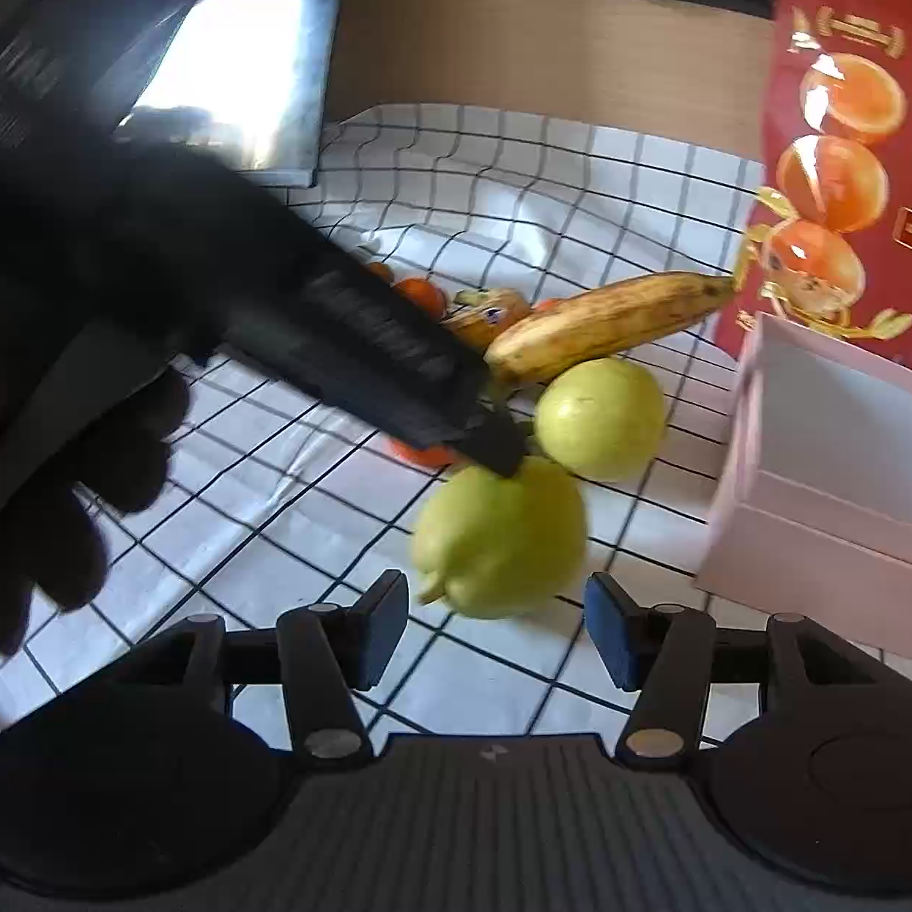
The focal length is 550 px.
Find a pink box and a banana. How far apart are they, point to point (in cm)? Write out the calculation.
Pink box: at (880, 533), depth: about 17.1 cm
Banana: at (624, 315), depth: about 24.2 cm
Gap across the image: about 13.0 cm
Depth gap = 24.2 - 17.1 = 7.1 cm
Total distance = sqrt(gap across the image^2 + depth gap^2) = sqrt(13.0^2 + 7.1^2) = 14.8 cm
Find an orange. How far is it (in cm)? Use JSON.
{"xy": [836, 182], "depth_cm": 28.9}
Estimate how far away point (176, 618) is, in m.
0.185
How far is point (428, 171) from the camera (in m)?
0.479
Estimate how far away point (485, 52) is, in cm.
43.5
